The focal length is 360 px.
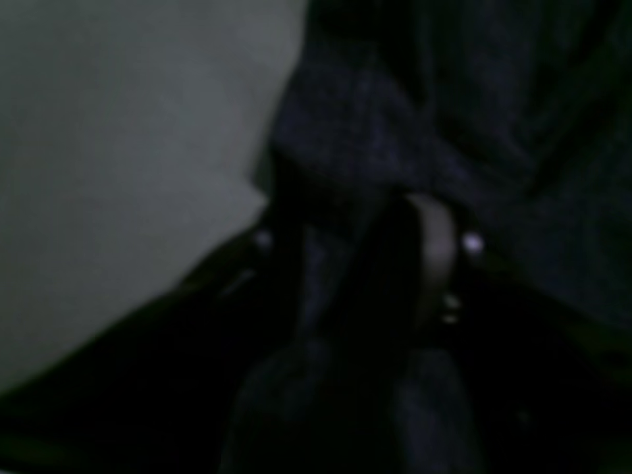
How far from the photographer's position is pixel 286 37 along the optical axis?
0.119 metres

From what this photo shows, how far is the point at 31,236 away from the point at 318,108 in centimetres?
9.7

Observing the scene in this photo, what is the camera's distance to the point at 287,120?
11.4 centimetres

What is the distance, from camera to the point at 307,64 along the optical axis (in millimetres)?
115

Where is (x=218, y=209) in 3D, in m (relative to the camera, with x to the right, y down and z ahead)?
(-0.031, -0.009, 0.120)

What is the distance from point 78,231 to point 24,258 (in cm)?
1.8

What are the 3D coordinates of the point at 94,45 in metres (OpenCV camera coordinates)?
(-0.068, -0.059, 0.118)

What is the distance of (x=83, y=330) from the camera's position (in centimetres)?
12.0

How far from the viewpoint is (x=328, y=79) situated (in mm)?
114

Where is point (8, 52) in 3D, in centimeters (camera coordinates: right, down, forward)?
(-9.2, -5.6, 11.8)

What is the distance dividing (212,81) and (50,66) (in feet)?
0.157

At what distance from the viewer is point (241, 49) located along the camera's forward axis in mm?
119

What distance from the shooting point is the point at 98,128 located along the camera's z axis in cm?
11.8

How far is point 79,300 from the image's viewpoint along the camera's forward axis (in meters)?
0.120

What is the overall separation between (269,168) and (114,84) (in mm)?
54

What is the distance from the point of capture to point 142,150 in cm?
11.9

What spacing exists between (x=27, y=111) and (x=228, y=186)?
0.207 feet

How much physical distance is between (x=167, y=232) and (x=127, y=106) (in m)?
0.041
